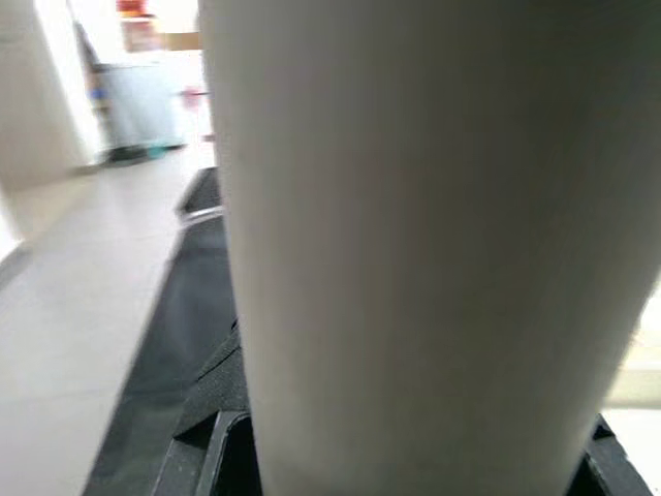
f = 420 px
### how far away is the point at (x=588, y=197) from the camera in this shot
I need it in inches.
about 1.8in

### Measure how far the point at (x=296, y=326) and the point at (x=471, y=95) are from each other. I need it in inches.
about 1.3in

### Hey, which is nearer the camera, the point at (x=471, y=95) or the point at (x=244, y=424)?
the point at (x=471, y=95)

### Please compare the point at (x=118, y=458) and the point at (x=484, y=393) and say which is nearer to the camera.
the point at (x=484, y=393)

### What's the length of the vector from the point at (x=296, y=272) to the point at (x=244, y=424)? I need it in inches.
about 1.1in

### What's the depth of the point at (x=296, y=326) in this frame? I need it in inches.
about 2.1in

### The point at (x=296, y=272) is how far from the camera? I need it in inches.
about 2.0in

